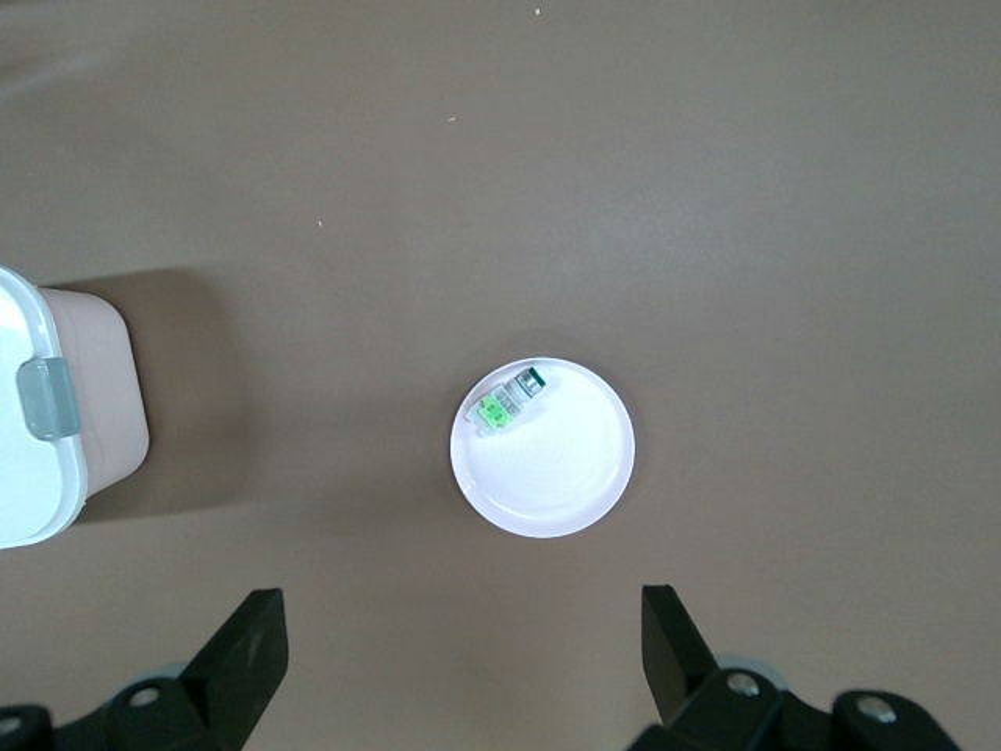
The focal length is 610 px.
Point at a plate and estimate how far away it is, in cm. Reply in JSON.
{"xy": [543, 477], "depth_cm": 62.6}
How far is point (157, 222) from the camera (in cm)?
62.0
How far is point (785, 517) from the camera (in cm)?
61.9
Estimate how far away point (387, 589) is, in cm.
65.4
